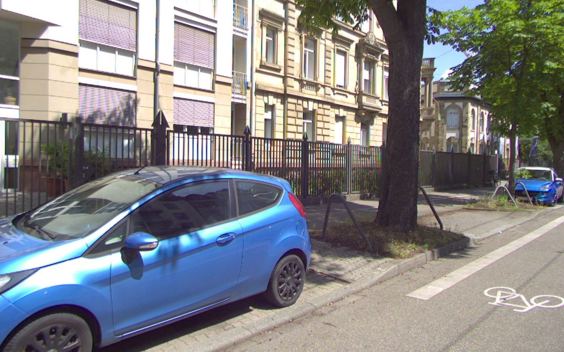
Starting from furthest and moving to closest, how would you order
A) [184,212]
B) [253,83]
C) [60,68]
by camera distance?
[253,83]
[60,68]
[184,212]

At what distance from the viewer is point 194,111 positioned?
16.4 m

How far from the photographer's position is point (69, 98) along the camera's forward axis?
12495mm

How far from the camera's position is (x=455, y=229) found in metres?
8.68

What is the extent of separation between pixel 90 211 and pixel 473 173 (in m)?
24.7

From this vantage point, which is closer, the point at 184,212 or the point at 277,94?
the point at 184,212

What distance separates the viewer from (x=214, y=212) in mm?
3884

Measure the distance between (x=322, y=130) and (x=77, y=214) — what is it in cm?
1966

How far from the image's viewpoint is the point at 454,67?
15.9 meters

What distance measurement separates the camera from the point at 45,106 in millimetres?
11985

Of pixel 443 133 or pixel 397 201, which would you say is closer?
pixel 397 201

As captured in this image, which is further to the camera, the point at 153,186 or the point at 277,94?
the point at 277,94

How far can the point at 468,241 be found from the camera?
8236mm

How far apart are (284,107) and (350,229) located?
13650mm

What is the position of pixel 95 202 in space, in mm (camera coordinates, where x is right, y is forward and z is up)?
(-1587, 3264, -215)

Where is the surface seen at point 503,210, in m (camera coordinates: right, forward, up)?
(7.07, 13.62, -1.07)

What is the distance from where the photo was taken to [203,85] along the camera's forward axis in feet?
55.5

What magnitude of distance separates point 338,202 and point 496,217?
4.41 m

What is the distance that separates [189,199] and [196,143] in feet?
40.8

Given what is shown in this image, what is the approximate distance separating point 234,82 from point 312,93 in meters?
5.46

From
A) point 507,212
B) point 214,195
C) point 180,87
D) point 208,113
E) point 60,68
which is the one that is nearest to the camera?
point 214,195

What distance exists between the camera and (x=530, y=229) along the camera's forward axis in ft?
33.6

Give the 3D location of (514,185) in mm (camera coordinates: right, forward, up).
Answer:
(8163, 15020, -316)
